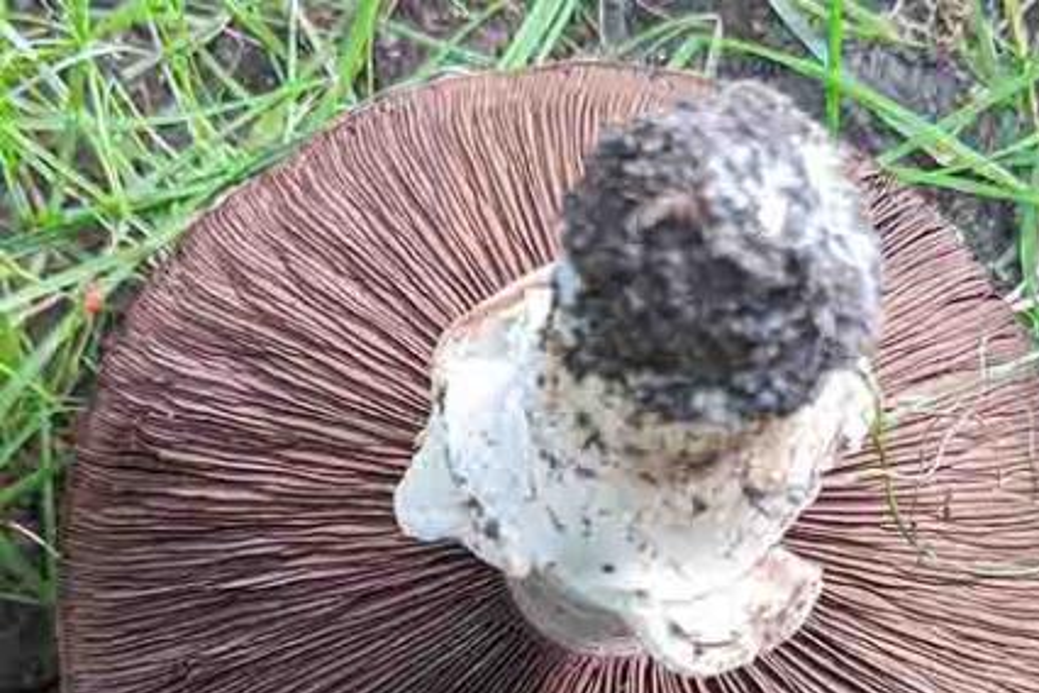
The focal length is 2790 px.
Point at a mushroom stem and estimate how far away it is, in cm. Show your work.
Location: (664, 389)
Edges: (562, 642), (781, 101)
Apparent span = √((781 − 562)² + (642 − 101)²) = 584 px
True span ≈ 5.9 cm
Depth = focal length × true span / apparent span = 2790 × 5.9 / 584 = 28.2 cm
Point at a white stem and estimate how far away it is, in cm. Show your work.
Location: (620, 491)
Edges: (435, 413), (820, 579)
Apparent span = √((820 − 435)² + (579 − 413)²) = 419 px
True span ≈ 4.5 cm
Depth = focal length × true span / apparent span = 2790 × 4.5 / 419 = 30.0 cm
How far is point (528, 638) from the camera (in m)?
0.331
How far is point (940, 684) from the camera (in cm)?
33.9
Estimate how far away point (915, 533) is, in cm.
34.0
